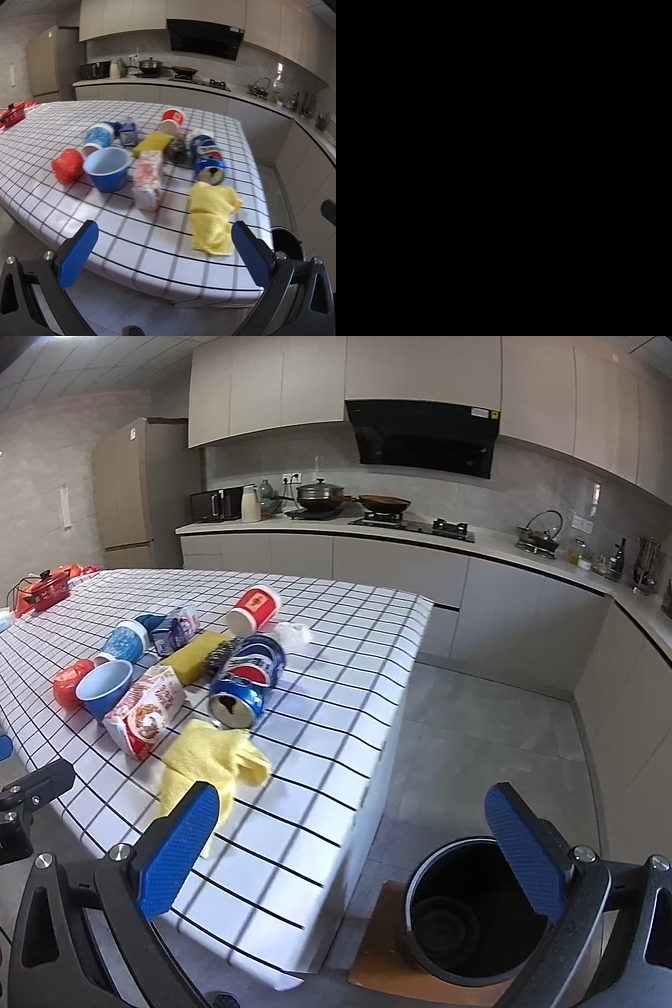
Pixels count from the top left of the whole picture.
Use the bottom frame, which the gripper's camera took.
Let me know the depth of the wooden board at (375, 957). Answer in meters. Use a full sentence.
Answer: From the viewpoint of this photo, the wooden board at (375, 957) is 0.413 m away.
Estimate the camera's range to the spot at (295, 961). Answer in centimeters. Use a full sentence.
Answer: From the lens, the spot at (295, 961) is about 15.4 cm away.
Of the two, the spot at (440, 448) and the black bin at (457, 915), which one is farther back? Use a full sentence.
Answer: For the spot at (440, 448) versus the black bin at (457, 915), the deeper object is the spot at (440, 448).
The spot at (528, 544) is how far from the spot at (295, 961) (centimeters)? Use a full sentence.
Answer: The straight-line distance between the spot at (295, 961) and the spot at (528, 544) is 206.8 cm.
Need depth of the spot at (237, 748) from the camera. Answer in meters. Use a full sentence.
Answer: From the lens, the spot at (237, 748) is about 0.249 m away.
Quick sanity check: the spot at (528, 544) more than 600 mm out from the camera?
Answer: yes
